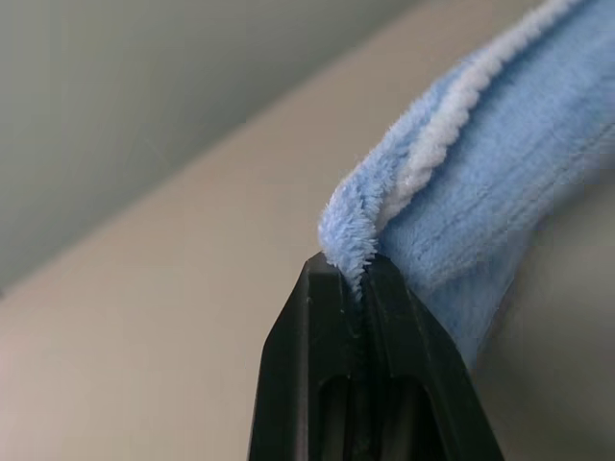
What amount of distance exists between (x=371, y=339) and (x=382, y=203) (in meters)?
0.032

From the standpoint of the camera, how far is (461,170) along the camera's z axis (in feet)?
0.296

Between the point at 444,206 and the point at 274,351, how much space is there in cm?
5.3

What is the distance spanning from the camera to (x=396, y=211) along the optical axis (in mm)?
87

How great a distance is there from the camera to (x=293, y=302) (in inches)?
2.85

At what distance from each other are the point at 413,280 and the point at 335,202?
0.085ft

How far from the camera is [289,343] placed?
0.065 meters

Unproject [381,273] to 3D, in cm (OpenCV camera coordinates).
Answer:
(1.5, 0.8, 7.8)

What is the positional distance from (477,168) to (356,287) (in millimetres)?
42

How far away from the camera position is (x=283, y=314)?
71mm

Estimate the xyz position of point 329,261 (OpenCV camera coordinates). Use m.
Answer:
(0.005, 0.006, 0.082)

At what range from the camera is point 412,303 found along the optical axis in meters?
0.072

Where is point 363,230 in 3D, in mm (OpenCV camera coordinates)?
(12, 0, 83)

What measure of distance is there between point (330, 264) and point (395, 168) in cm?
2.7

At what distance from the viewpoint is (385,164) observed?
87 mm

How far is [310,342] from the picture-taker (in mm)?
63

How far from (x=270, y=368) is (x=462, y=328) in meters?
0.059

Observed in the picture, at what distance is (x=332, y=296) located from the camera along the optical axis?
7.1cm
